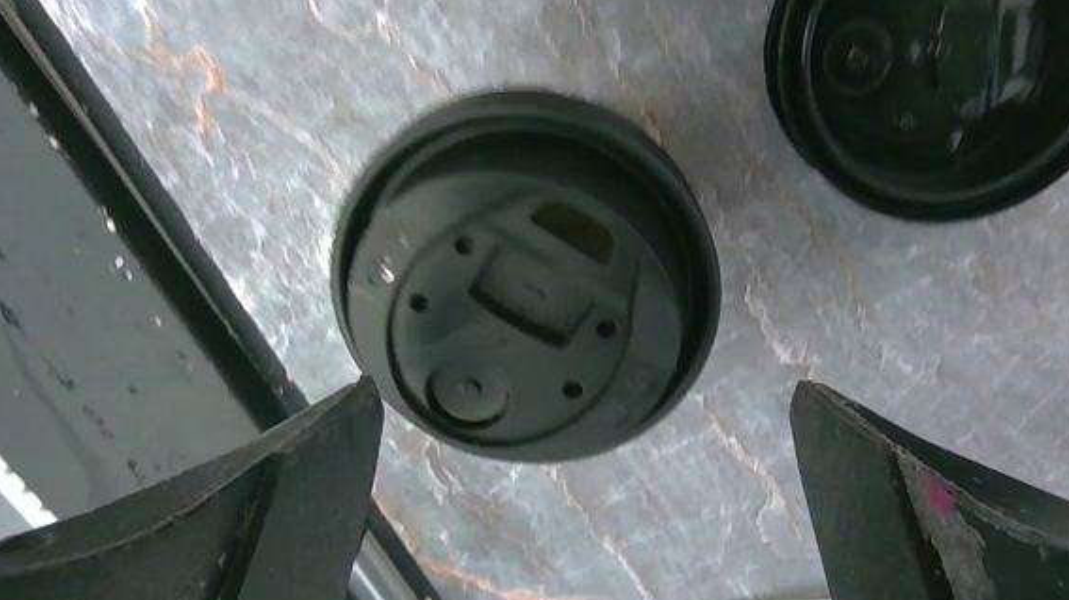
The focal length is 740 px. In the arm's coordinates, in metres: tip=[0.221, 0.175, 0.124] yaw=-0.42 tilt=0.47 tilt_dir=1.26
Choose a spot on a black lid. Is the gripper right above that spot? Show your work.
Black lid: pixel (528, 268)
Where the gripper would land: (588, 374)
Error right in the picture: about -0.012 m
Error up in the picture: about 0.025 m
Picture right, in the arm's axes = (cos(yaw), sin(yaw)) = (cos(-0.42), sin(-0.42)) = (0.913, -0.408)
Picture up, in the arm's axes = (-sin(yaw), cos(yaw)) = (0.408, 0.913)
Move = error right * picture right + error up * picture up = -0.012 * (0.913, -0.408) + 0.025 * (0.408, 0.913) = (-0.001, 0.028) m
Target = tip + move = (0.221, 0.175) + (-0.001, 0.028) = (0.220, 0.203) m
Distance to move = sqrt((-0.001)^2 + 0.028^2) = 0.028 m
Lined up (within 0.02 m)? 0.028 >= 0.02, so no
